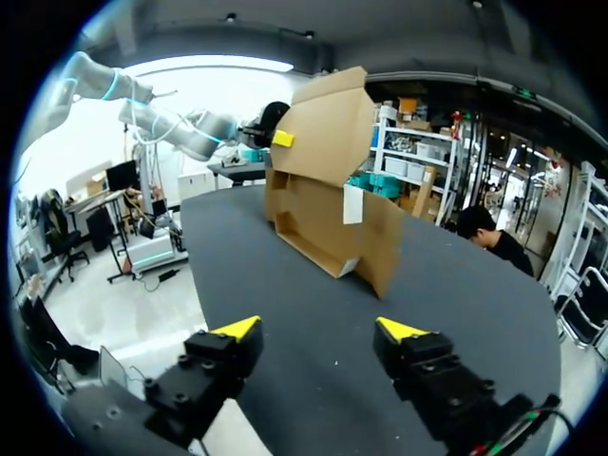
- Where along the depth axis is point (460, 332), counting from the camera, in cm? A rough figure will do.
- about 21 cm
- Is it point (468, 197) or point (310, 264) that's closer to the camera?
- point (310, 264)
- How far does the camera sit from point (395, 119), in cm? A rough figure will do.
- about 239 cm
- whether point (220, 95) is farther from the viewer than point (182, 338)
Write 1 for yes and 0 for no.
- 1
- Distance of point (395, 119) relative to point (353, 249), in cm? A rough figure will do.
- about 301 cm
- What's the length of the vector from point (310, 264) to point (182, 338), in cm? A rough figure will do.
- about 108 cm
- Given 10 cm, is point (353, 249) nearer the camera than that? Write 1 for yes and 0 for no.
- 0
